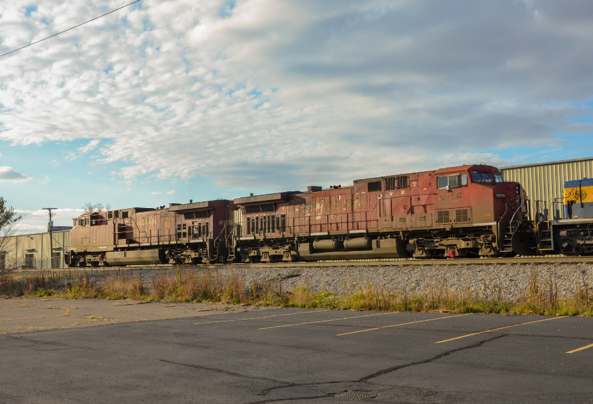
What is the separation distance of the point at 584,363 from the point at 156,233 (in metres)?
31.0

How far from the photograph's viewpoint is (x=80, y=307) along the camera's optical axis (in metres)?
17.1

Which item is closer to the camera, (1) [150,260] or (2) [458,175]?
(2) [458,175]

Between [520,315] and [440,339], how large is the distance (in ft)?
12.2

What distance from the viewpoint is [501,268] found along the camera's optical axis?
16689mm

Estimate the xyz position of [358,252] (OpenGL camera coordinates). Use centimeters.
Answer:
(289, -235, -2443)

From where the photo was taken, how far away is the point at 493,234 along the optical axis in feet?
67.3

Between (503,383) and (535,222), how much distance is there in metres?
15.7

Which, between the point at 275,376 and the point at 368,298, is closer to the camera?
the point at 275,376

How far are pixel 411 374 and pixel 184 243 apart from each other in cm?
2756

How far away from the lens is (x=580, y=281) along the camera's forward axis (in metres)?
14.2

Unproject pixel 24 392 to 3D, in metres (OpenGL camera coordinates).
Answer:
(-3.02, -2.11, -5.88)

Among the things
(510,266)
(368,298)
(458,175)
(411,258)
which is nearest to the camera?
(368,298)

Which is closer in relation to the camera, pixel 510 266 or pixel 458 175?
pixel 510 266

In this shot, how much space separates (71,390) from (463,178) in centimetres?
1865

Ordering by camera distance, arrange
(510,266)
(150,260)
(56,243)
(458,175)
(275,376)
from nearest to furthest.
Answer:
(275,376) → (510,266) → (458,175) → (150,260) → (56,243)

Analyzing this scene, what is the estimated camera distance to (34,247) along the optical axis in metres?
72.4

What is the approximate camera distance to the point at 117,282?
20713mm

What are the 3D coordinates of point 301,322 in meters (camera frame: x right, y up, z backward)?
(0.12, -2.65, -11.58)

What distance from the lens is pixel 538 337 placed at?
8643 millimetres

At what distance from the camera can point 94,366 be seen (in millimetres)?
7268

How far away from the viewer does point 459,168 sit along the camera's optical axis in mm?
21855

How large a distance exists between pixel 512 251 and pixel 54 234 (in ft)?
211
